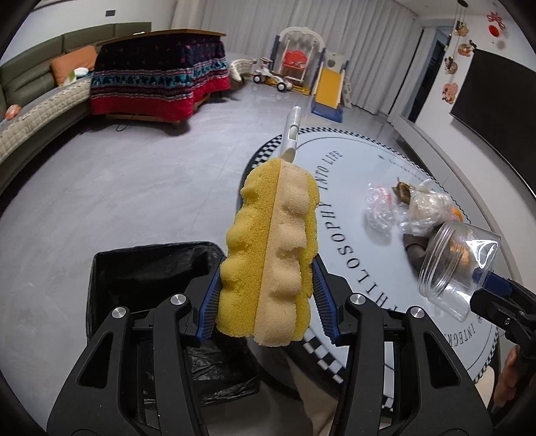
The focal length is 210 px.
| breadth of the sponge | 0.05 m |
